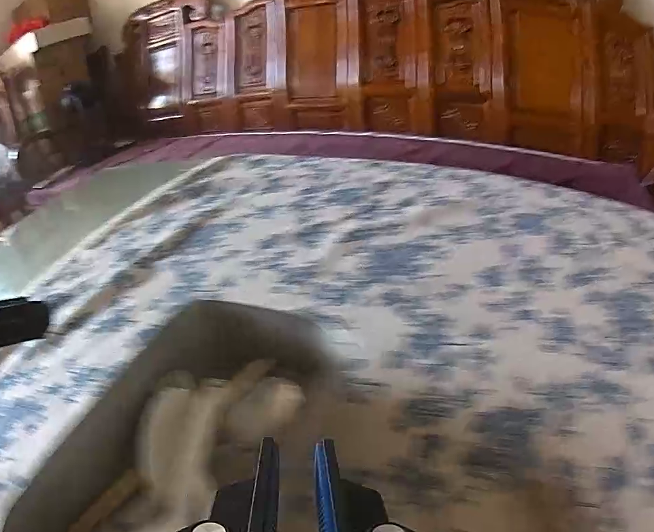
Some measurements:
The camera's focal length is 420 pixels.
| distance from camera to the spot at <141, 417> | 24 centimetres |
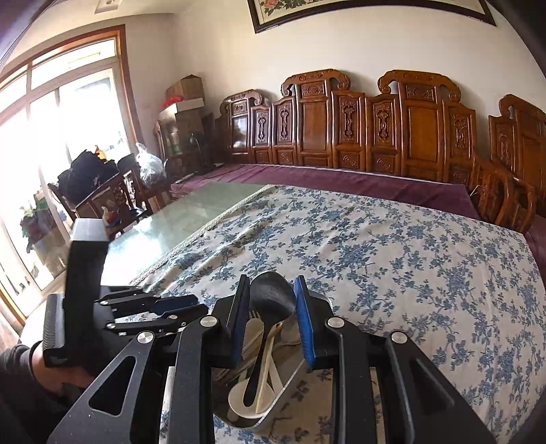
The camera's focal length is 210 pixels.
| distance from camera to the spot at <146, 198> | 128 centimetres |
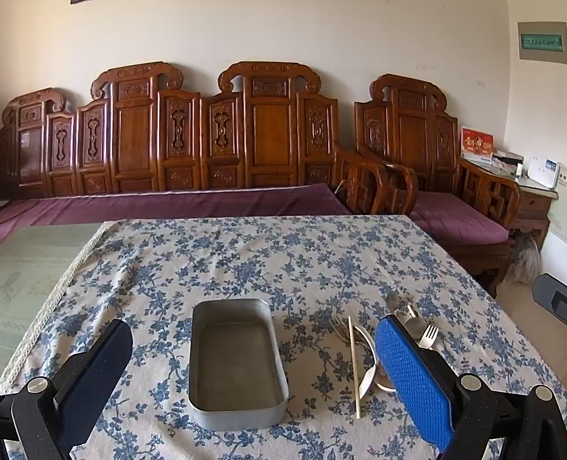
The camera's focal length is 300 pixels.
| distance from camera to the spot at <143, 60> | 129 centimetres |
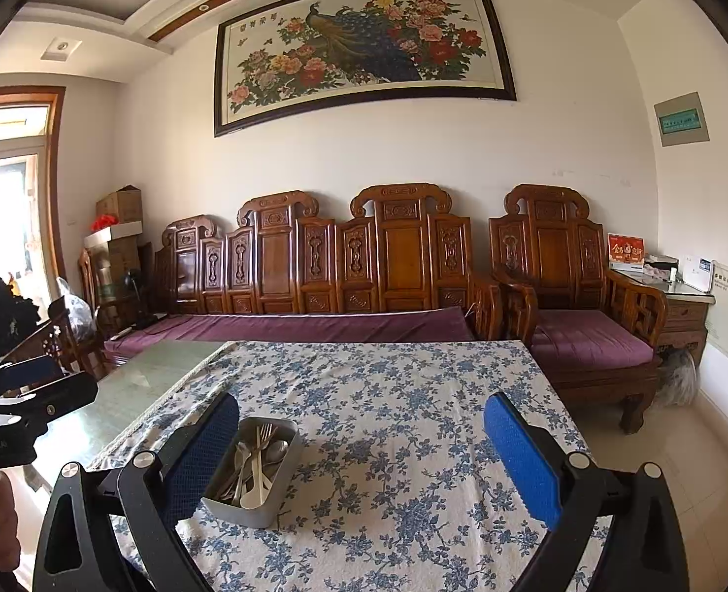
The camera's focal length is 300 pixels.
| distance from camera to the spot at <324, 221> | 160 centimetres |
